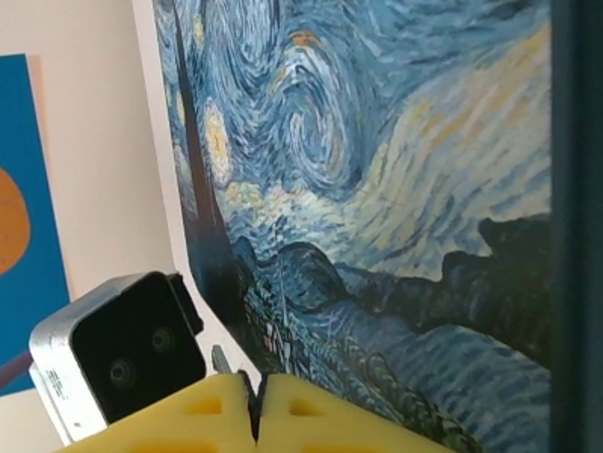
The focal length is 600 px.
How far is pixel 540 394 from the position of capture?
0.07 m

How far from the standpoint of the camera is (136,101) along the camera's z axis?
29.47 inches

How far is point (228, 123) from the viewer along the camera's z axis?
0.14 metres

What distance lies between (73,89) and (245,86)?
66.9 centimetres

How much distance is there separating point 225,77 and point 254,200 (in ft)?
0.10

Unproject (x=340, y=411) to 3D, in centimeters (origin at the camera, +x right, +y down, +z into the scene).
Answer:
(0.5, 2.4, 7.9)

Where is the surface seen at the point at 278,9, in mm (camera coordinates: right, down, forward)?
(-4, -38, 103)

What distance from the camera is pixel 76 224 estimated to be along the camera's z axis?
0.73 meters

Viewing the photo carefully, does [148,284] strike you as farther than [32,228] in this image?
No

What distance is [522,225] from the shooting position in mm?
64

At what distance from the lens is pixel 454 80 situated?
0.07m

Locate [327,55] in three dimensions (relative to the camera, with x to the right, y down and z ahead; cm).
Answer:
(0.4, -2.6, 9.1)

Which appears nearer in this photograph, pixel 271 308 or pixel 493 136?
pixel 493 136

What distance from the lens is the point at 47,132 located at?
0.71 meters

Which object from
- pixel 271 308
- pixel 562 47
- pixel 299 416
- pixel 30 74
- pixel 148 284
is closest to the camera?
pixel 562 47

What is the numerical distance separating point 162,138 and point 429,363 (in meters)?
0.59

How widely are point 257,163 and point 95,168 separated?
0.66 meters

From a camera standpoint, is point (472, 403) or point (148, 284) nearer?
point (472, 403)

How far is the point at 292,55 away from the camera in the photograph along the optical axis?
0.10 metres

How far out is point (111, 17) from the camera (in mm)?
728

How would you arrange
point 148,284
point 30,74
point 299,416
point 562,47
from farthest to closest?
1. point 30,74
2. point 148,284
3. point 299,416
4. point 562,47

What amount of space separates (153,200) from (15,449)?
0.36 metres

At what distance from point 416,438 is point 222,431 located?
0.02 metres
